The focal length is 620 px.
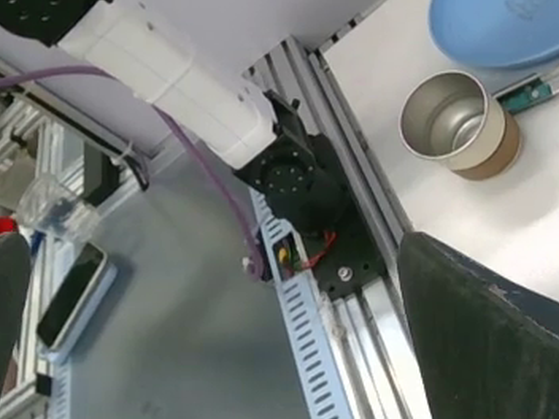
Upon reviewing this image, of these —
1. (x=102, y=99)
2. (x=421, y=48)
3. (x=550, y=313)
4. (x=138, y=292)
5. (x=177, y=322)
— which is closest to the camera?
(x=550, y=313)

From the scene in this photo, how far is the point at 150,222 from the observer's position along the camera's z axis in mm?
866

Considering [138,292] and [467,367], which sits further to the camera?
[138,292]

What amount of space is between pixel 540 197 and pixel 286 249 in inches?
10.31

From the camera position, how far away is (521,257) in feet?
1.667

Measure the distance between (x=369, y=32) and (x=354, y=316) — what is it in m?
0.352

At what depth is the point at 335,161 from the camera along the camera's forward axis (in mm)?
673

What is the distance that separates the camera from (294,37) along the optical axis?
85.2 cm

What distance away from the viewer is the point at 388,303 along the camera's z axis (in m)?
0.568

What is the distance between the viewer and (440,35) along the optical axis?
25.69 inches

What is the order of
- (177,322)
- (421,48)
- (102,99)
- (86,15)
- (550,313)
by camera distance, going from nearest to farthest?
(550,313) < (86,15) < (421,48) < (177,322) < (102,99)

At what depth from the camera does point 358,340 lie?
571 mm

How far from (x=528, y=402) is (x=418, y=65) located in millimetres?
613

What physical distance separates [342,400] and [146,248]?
0.388m

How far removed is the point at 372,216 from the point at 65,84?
1.593 feet

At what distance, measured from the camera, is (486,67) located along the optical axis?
0.597 m

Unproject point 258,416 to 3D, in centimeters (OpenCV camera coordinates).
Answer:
(-2.1, 19.4, 60.3)

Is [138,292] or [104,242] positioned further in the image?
[104,242]

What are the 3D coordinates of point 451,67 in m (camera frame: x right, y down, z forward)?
(0.174, -0.144, 0.634)

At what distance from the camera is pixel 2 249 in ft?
0.416

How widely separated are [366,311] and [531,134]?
0.212 m

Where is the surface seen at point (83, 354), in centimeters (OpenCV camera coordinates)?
(-26.3, 19.4, 83.2)

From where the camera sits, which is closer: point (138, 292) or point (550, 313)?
point (550, 313)
